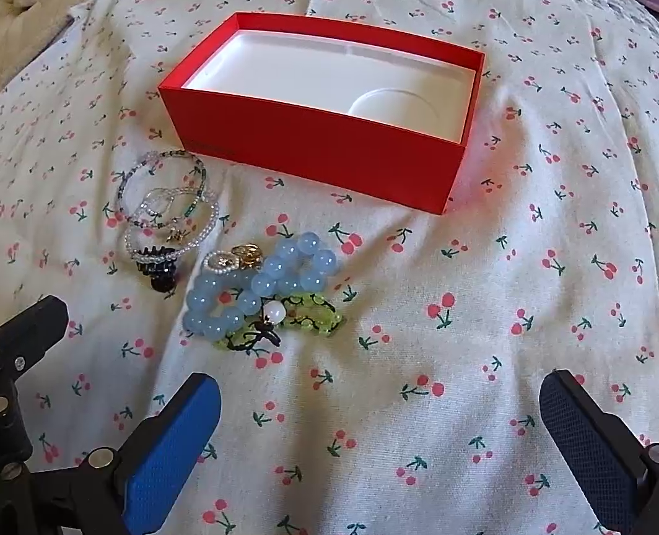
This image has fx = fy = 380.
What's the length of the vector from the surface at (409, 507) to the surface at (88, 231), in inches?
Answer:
9.4 inches
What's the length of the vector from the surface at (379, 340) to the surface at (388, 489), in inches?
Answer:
2.7 inches
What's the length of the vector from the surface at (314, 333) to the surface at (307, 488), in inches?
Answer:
2.9 inches
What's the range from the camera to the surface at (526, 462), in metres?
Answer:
0.139 metres
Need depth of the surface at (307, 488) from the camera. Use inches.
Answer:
5.8 inches
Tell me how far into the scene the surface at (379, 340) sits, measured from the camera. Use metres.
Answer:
0.172 metres
